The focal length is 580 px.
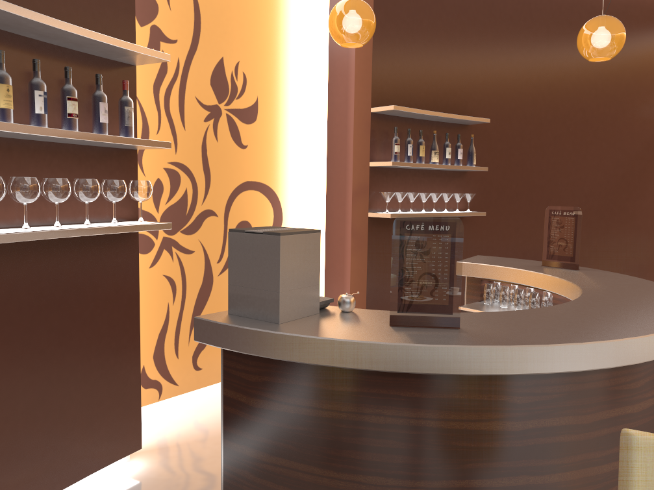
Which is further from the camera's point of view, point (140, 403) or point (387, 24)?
point (387, 24)

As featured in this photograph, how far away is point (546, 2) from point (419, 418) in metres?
5.34

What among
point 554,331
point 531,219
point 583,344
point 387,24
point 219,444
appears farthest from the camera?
point 531,219

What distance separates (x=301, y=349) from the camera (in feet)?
6.51

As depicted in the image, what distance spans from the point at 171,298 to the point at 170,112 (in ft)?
4.50

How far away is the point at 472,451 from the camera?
1.97m

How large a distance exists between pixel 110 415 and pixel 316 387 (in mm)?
1595

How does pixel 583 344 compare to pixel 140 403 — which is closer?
pixel 583 344

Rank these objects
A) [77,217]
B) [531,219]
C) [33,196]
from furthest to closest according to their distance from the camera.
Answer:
[531,219] → [77,217] → [33,196]

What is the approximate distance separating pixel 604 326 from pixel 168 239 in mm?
3055

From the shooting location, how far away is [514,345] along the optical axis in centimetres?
190

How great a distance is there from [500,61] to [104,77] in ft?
13.4

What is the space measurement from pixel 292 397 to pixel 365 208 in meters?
2.97

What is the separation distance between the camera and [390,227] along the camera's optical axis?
5.06 meters

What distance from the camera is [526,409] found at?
1976mm

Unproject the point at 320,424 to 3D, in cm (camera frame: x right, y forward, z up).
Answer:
(-2, 204, -64)

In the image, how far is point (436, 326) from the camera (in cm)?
213

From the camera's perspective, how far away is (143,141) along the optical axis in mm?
2843

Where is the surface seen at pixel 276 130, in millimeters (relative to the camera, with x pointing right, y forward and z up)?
(-436, 5020, 1001)

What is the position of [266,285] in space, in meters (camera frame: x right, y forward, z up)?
(-0.23, 2.16, -0.15)

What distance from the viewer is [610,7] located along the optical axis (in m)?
6.20

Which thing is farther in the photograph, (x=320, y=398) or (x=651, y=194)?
(x=651, y=194)

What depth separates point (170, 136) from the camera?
4.20m
